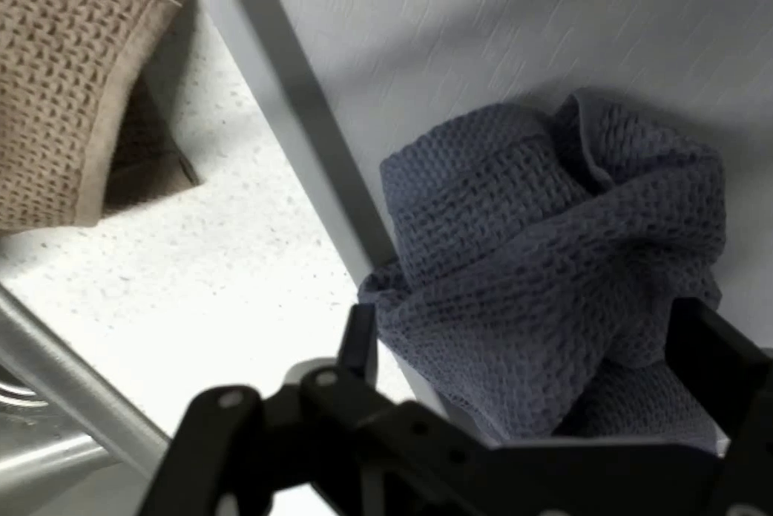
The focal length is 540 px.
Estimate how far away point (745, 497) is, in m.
0.074
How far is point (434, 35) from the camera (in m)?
0.194
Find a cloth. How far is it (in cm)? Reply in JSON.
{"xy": [550, 283], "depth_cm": 16.5}
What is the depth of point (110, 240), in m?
0.250
